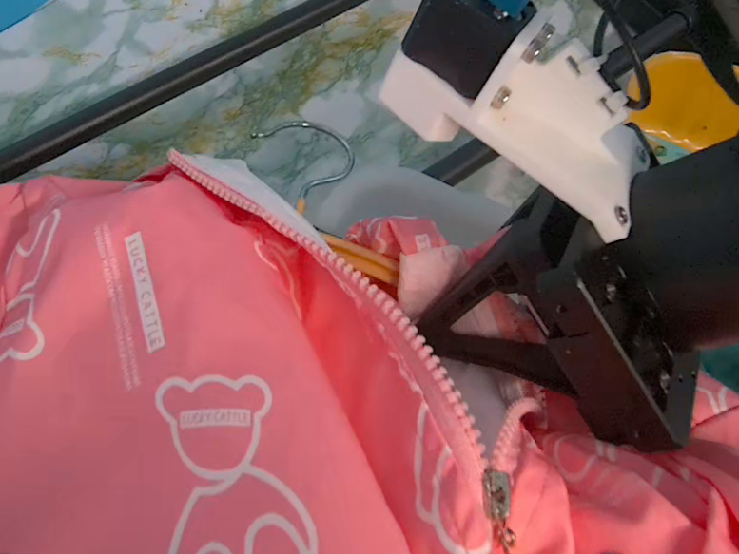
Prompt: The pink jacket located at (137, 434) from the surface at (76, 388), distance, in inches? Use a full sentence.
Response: A string stretched from the pink jacket located at (137, 434) to the surface at (76, 388) would measure 1.1 in.

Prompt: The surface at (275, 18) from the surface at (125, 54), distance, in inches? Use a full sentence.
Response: A string stretched from the surface at (275, 18) to the surface at (125, 54) would measure 4.6 in.

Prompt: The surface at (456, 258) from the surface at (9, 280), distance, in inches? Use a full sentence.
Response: A string stretched from the surface at (456, 258) to the surface at (9, 280) would measure 6.6 in.

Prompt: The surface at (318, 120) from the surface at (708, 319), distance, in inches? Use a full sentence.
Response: A string stretched from the surface at (318, 120) to the surface at (708, 319) would measure 12.3 in.

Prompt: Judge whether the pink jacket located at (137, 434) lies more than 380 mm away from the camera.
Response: No.

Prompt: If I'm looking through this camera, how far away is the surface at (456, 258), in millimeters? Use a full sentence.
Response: Seen from the camera, the surface at (456, 258) lies at a depth of 259 mm.

